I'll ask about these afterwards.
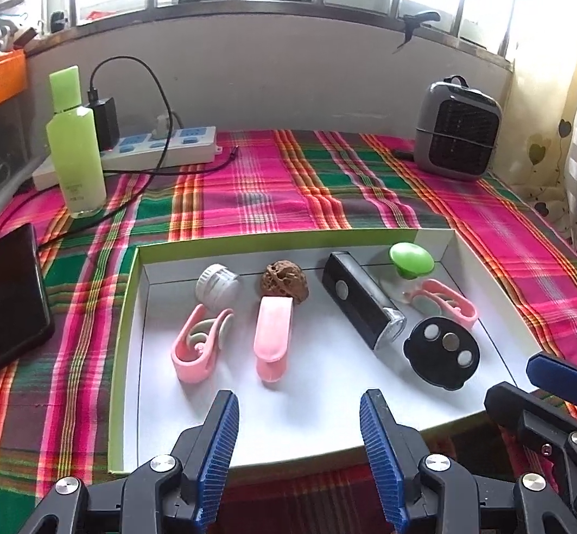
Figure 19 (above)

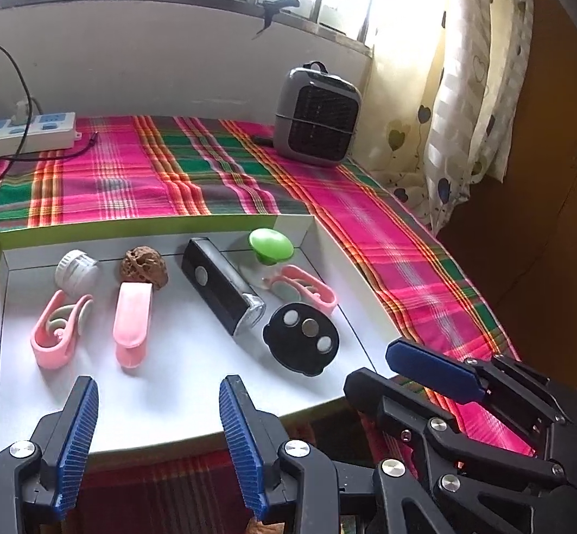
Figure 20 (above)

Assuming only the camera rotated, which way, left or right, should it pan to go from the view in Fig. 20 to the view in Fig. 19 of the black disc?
Left.
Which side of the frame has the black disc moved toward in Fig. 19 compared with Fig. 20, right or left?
Right.
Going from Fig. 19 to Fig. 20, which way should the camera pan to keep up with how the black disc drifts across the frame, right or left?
Left.
